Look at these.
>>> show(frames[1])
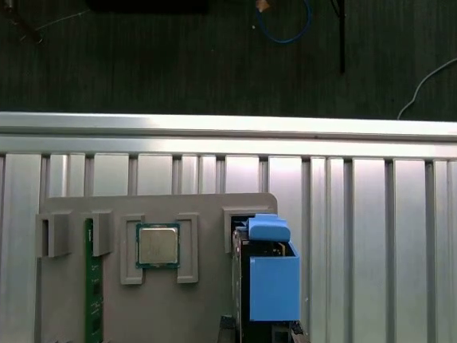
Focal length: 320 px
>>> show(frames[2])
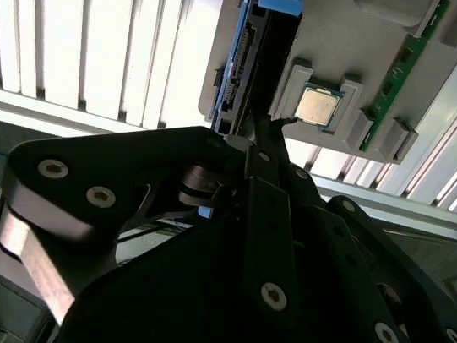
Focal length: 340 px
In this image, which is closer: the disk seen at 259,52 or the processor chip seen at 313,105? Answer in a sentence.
Between the disk seen at 259,52 and the processor chip seen at 313,105, the lens is nearest to the disk.
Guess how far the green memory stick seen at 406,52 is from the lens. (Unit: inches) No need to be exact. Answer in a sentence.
Relative to the camera, the green memory stick seen at 406,52 sits at a depth of 11 in.
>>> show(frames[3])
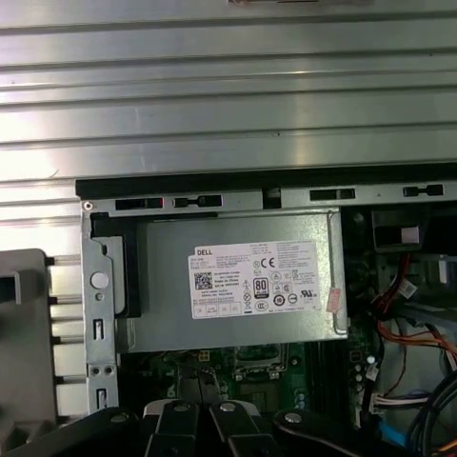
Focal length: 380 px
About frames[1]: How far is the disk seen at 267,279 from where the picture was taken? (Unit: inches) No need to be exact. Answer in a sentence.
The disk seen at 267,279 has a depth from the camera of 5 in.
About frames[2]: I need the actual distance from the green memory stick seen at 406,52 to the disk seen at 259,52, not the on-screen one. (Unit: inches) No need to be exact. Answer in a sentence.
The direct distance between the green memory stick seen at 406,52 and the disk seen at 259,52 works out to 7 in.
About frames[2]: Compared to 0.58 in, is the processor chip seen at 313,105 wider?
Yes.
